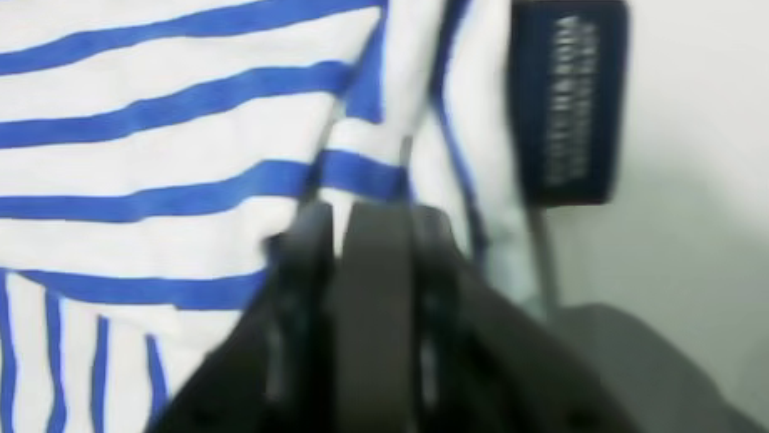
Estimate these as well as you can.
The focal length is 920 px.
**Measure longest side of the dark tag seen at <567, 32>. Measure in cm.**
3.3

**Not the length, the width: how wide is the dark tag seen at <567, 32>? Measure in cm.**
1.8

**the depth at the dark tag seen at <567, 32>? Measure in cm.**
15.0

